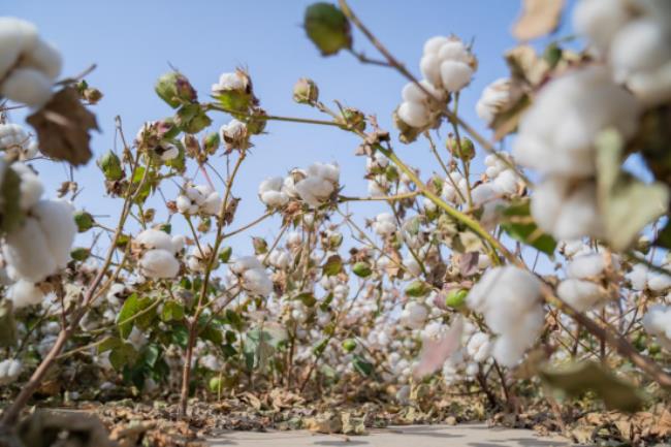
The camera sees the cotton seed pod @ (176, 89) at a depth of 78 centimeters.
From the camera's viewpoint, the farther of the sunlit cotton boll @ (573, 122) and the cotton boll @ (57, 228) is the cotton boll.
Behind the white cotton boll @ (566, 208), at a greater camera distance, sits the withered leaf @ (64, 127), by 9 centimeters.
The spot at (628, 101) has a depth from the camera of 41 centimeters.
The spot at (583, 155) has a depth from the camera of 41 centimeters.
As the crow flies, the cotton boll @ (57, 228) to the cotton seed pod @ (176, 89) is 29 centimeters.
